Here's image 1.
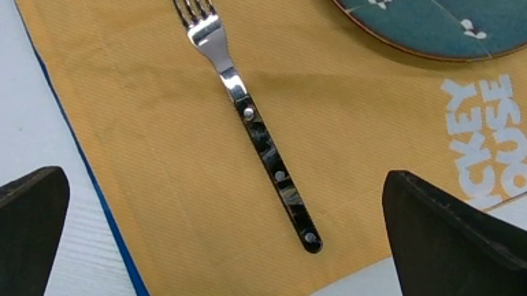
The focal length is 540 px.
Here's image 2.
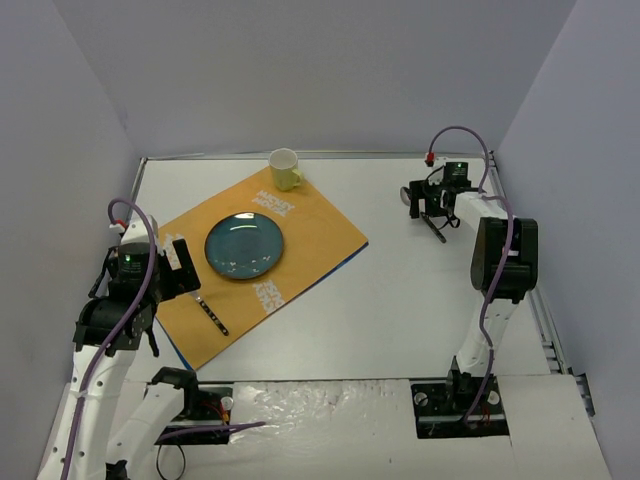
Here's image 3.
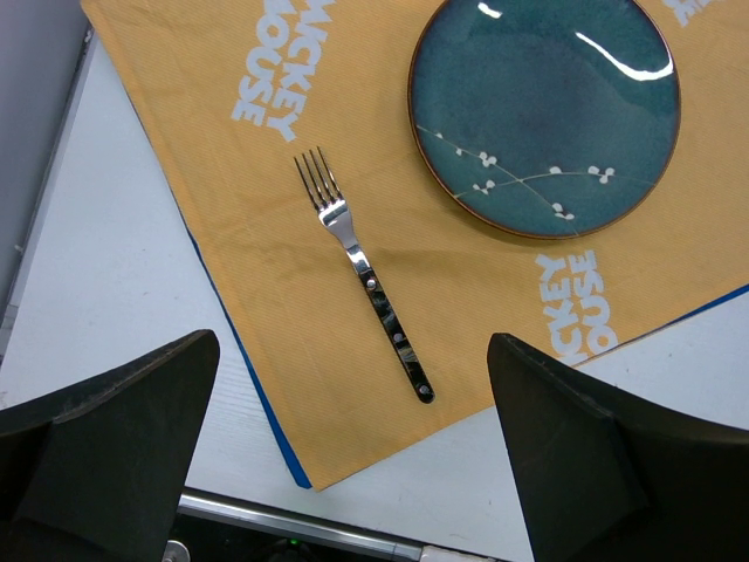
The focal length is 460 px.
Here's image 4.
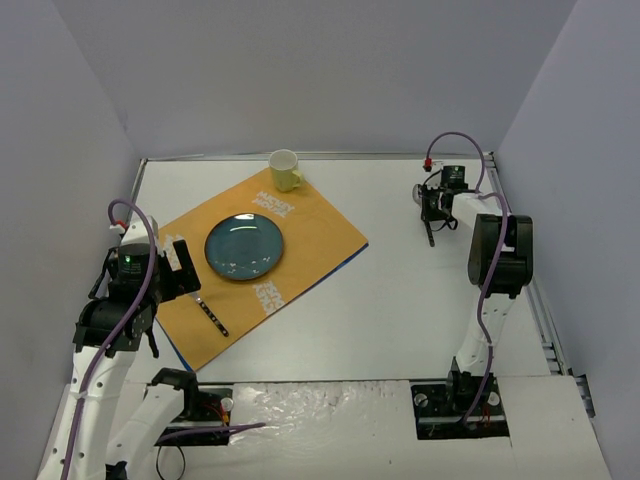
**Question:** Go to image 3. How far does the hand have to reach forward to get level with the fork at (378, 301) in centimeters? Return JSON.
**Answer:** {"estimate_cm": 13.4}

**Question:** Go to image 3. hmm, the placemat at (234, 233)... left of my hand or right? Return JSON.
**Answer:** {"estimate": "left"}

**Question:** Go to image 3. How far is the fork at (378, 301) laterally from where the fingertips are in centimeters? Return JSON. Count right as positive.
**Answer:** {"right_cm": 1.1}

